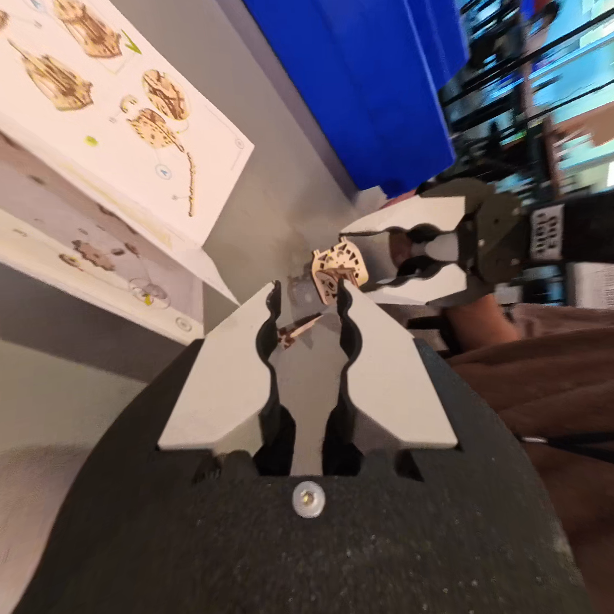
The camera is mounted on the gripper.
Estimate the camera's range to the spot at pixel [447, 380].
78 millimetres.
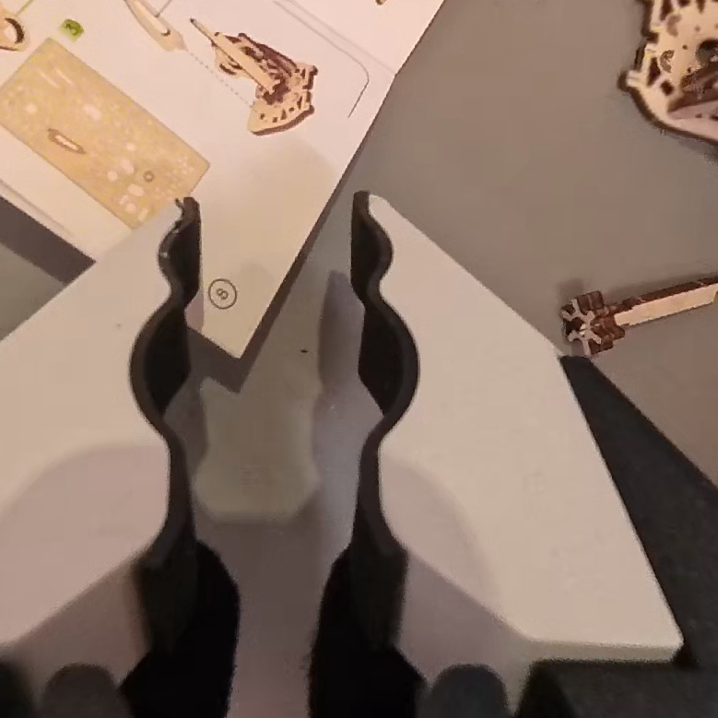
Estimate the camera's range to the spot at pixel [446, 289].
110 millimetres.
